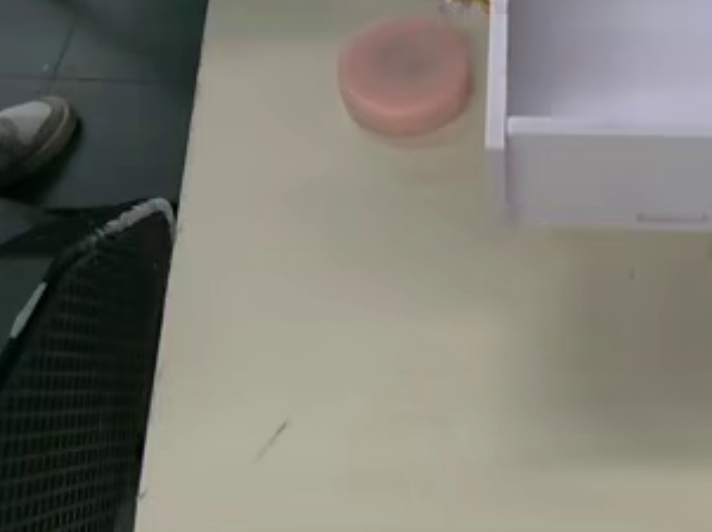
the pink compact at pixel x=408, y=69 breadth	5.1 centimetres
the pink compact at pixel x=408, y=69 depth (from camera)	36.8 centimetres
